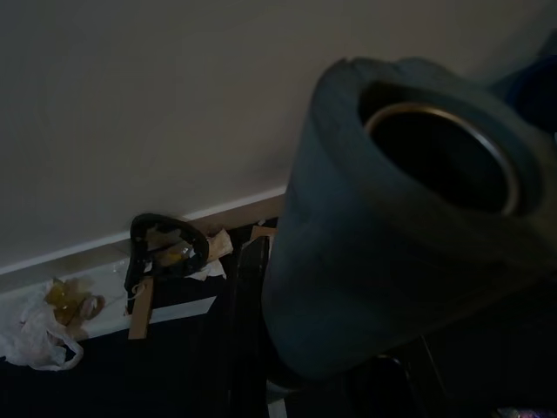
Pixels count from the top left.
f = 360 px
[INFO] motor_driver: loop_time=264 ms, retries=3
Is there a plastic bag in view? Yes, there is
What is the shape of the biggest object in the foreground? A hollow cylinder
Estimate how far pixel column 251, row 180 lies from pixel column 261, row 198 in the physical scene. Going straight from pixel column 261, row 198 to pixel column 251, row 180 covers 5.3 cm.
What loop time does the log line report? The log line reports a loop time of 264 ms.
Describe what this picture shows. A dim view of a large, dark greyish tube-like object with an open end, in front of a plain wall with a plastic bag and assorted items lying along its base.
Give an estimate of the distance between pixel column 331, row 135 and the dark tube @ column 409, row 219. From pixel column 331, row 135 to the dark tube @ column 409, row 219 it is 1.6 cm.
